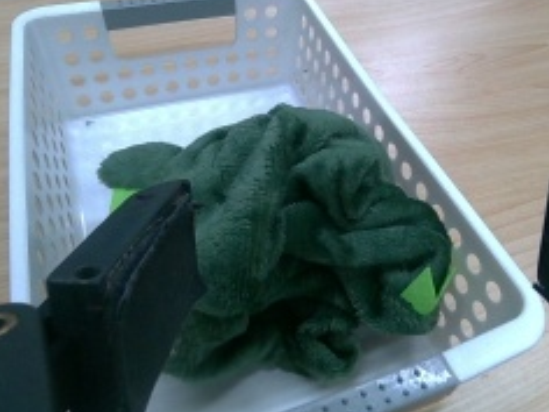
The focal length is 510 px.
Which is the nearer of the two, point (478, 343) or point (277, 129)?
point (478, 343)

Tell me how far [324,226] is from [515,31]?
1.165ft

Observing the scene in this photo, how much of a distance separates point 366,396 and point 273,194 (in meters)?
0.07

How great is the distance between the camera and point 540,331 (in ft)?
0.56

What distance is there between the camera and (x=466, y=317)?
21.6 centimetres

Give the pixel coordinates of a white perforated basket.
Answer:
(50, 87)

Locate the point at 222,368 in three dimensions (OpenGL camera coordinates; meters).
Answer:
(-0.021, -0.068, -0.216)

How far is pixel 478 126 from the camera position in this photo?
0.35m

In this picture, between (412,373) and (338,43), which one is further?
(338,43)

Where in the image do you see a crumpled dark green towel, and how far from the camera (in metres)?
(308,226), 0.201 metres

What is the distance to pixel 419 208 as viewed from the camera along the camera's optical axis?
21.8 centimetres

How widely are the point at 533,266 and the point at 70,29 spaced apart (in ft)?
0.98

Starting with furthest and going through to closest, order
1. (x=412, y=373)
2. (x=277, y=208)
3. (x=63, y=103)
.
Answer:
(x=63, y=103) > (x=277, y=208) > (x=412, y=373)

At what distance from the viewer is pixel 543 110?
0.37 m

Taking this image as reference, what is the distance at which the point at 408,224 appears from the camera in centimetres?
21.8

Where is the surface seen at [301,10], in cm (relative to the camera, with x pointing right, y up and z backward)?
(1.8, 12.6, -31.8)

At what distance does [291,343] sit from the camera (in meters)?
0.23

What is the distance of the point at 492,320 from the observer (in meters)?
0.20

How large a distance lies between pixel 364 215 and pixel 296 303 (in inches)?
2.02
